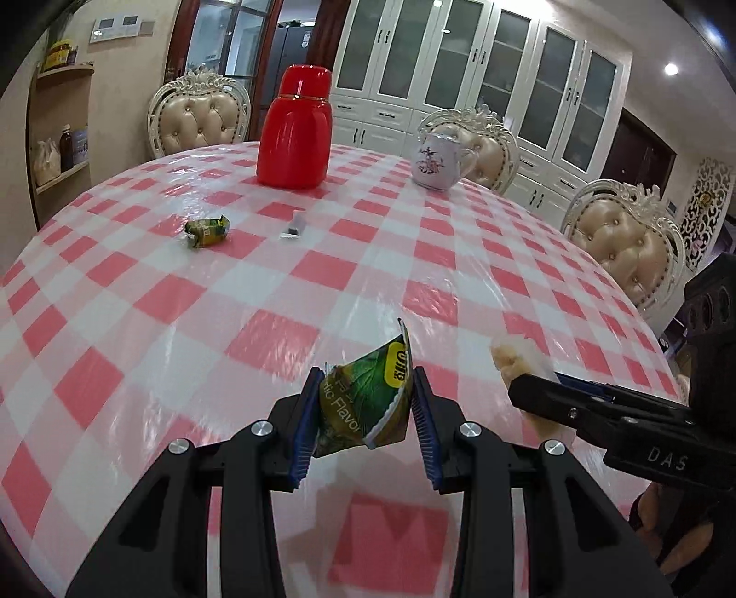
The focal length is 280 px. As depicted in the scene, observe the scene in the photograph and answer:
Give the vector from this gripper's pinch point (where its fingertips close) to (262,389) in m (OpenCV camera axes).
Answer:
(-0.068, 0.020, 0.037)

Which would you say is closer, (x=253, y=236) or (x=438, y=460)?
(x=438, y=460)

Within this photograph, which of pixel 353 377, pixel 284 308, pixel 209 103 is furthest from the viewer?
pixel 209 103

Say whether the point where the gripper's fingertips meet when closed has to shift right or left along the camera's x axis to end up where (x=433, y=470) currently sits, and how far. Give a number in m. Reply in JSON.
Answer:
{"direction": "right", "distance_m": 0.019}

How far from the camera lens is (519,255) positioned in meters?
0.448

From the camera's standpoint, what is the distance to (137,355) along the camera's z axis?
15.5 centimetres

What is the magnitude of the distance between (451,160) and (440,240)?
0.333 m

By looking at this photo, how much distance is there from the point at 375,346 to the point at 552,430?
14.3cm

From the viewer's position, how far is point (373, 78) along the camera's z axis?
5.747 ft

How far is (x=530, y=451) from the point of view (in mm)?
69

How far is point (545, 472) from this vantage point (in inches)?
2.16

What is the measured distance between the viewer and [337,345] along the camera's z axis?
0.695 ft

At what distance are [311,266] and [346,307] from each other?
6.9cm

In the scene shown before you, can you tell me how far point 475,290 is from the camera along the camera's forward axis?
1.040 ft

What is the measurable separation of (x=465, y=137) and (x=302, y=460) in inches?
57.06

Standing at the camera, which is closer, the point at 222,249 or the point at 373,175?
the point at 222,249

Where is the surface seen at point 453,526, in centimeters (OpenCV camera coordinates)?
(4.8, 12.5, 11.8)

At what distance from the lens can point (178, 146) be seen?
90.3cm

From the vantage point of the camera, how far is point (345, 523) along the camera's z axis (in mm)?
114

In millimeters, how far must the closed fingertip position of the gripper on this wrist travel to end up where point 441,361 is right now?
107

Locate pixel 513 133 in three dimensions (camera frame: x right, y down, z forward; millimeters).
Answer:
(1086, -1292, 1645)

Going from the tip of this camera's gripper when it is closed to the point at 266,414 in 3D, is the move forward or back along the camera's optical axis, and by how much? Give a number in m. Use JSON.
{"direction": "forward", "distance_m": 0.025}

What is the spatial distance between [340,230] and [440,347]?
0.212 metres

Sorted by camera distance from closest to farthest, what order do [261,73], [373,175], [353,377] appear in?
[353,377]
[373,175]
[261,73]

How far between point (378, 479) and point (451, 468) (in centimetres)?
9.1

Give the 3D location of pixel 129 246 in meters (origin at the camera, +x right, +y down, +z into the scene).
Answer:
(-0.292, -0.071, 0.248)
